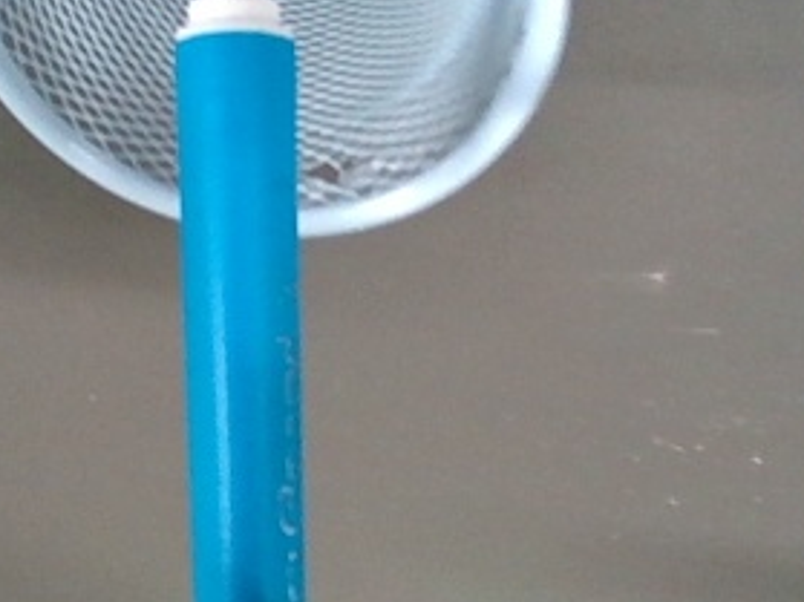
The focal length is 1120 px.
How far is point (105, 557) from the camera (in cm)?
46.1
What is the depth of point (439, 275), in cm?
32.0
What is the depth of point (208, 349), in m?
0.142
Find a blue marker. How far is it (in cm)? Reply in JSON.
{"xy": [240, 168], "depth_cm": 13.6}
